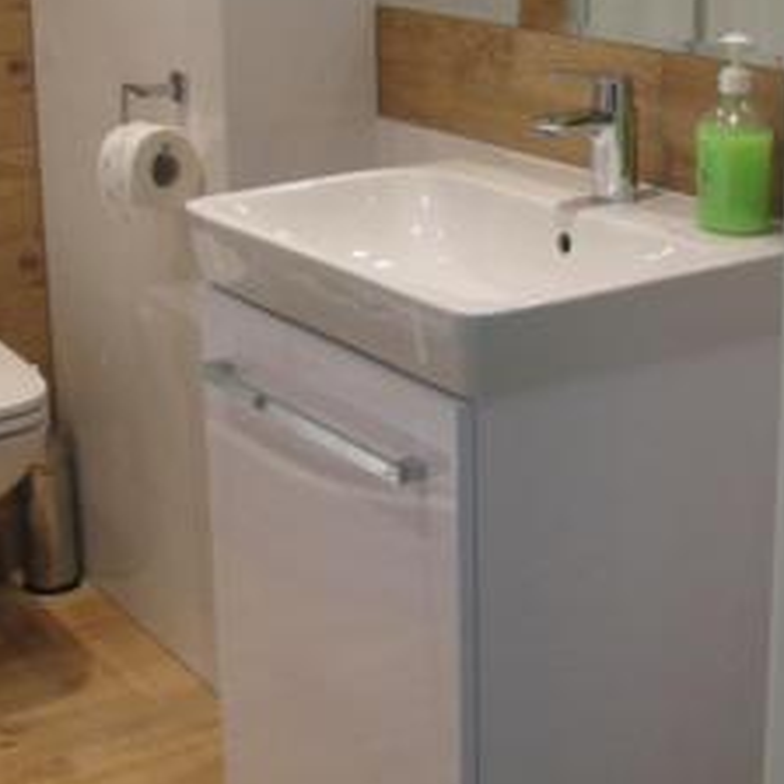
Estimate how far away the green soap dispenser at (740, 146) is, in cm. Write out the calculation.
Edge pixels: (735, 33), (735, 236)
Real span ≈ 21.9 cm
Span in the image = 236 - 33 = 203 px
Focal length ≈ 1920 px
Depth = focal length · real span / span in the image = 1920 · 21.9 / 203 = 207.1 cm
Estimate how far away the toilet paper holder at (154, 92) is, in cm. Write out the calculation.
Edge pixels: (118, 98), (189, 92)
Real span ≈ 10.4 cm
Span in the image = √((189 - 118)² + (98 - 92)²) = 71 px
Depth = focal length · real span / span in the image = 1920 · 10.4 / 71 = 281.2 cm
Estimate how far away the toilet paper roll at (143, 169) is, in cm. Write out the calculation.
Edge pixels: (97, 165), (201, 165)
Real span ≈ 14.6 cm
Span in the image = 201 - 97 = 104 px
Depth = focal length · real span / span in the image = 1920 · 14.6 / 104 = 269.5 cm
